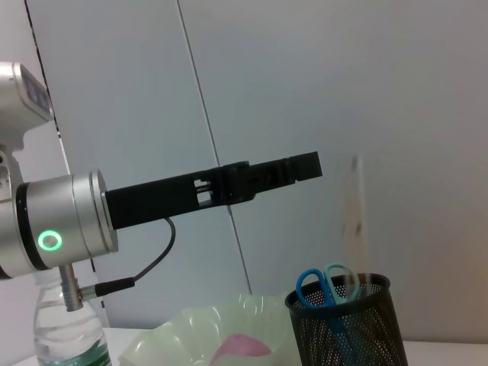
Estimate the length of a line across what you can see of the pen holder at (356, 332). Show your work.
Real size ≈ 7.6 cm
Edge pixels: (295, 339), (396, 317)
Apparent size = √((396 − 295)² + (339 − 317)²) = 103 px
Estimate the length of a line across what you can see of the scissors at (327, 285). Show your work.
Real size ≈ 5.5 cm
Edge pixels: (296, 294), (358, 277)
Apparent size = √((358 − 296)² + (294 − 277)²) = 64 px
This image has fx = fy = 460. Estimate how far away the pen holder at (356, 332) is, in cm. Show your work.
Distance = focal length × real size / apparent size = 460 × 7.6 / 103 = 33.9 cm
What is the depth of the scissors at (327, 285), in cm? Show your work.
Distance = focal length × real size / apparent size = 460 × 5.5 / 64 = 39.5 cm
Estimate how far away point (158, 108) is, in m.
0.684
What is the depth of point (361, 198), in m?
0.493
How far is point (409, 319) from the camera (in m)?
0.486
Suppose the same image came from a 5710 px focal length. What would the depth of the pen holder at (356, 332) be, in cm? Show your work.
Distance = focal length × real size / apparent size = 5710 × 7.6 / 103 = 421.3 cm
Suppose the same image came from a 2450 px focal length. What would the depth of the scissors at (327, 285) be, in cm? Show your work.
Distance = focal length × real size / apparent size = 2450 × 5.5 / 64 = 210.5 cm
